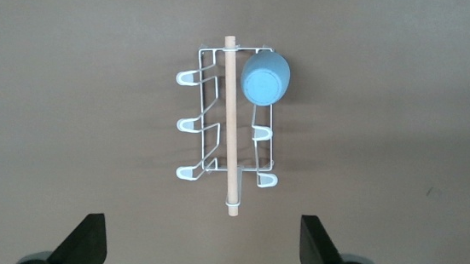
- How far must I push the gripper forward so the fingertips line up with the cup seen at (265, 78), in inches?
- 11.3 in
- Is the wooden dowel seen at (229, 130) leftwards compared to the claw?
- No
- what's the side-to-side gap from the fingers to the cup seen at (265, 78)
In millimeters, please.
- Right by 66 mm
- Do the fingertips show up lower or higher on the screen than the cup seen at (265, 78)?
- Lower
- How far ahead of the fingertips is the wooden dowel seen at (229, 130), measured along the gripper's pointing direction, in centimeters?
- 28.6 cm
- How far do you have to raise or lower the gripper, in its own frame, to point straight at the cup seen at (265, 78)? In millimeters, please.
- Up by 79 mm
